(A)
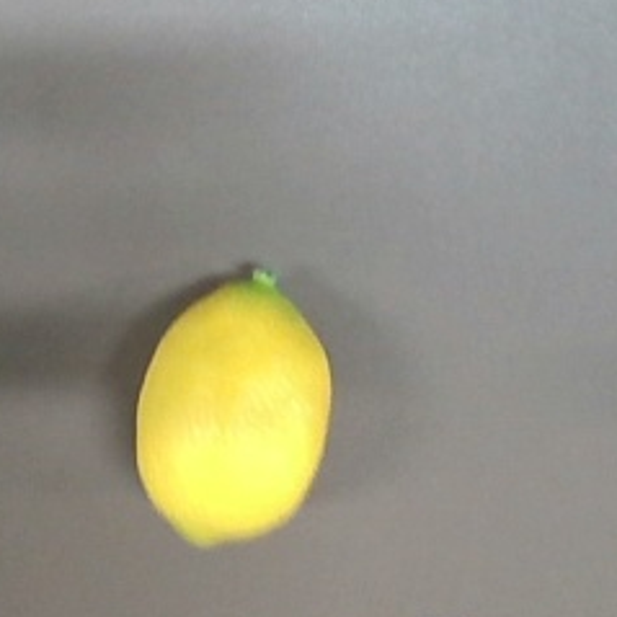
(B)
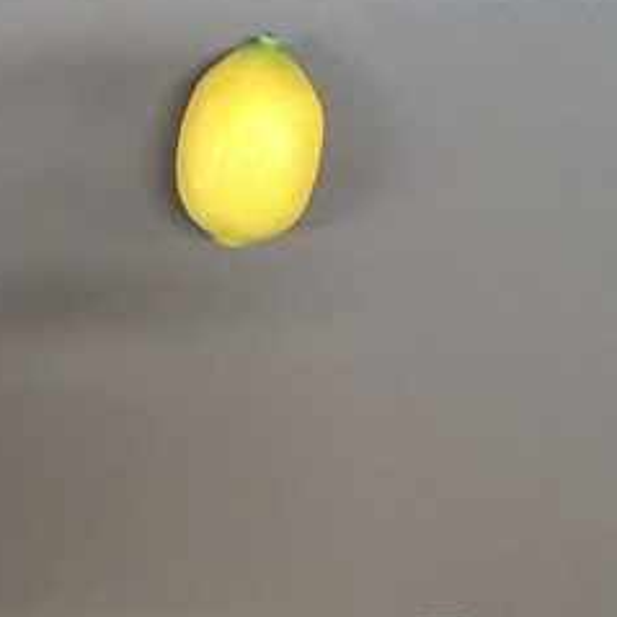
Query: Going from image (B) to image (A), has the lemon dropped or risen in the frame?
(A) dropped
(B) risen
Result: A
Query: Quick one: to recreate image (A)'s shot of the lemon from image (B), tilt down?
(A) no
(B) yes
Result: A
